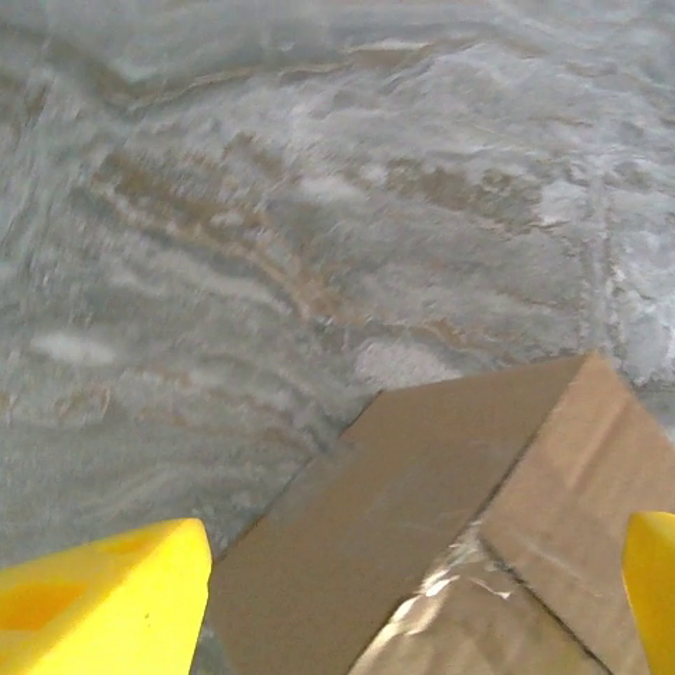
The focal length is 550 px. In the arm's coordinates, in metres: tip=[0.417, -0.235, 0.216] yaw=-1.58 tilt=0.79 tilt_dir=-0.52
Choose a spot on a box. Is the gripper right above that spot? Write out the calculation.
Box: at (452, 544)
Where the gripper would land: (229, 492)
Offset right in the picture ≈ 0.028 m
Offset up in the picture ≈ -0.005 m
Picture right, in the arm's axes = (cos(yaw), sin(yaw)) = (cos(-1.58), sin(-1.58)) = (-0.009, -1.000)
Picture up, in the arm's axes = (-sin(yaw), cos(yaw)) = (1.000, -0.009)
Move = offset right × picture right + offset up × picture up = 0.028 × (-0.009, -1.000) + (-0.005) × (1.000, -0.009) = (-0.005, -0.028) m
Goal = tip + move = (0.417, -0.235) + (-0.005, -0.028) = (0.412, -0.263) m
Length of the move = √((-0.005)² + (-0.028)²) = 0.028 m
Lined up (within 0.02 m)? 0.028 ≥ 0.02, so no
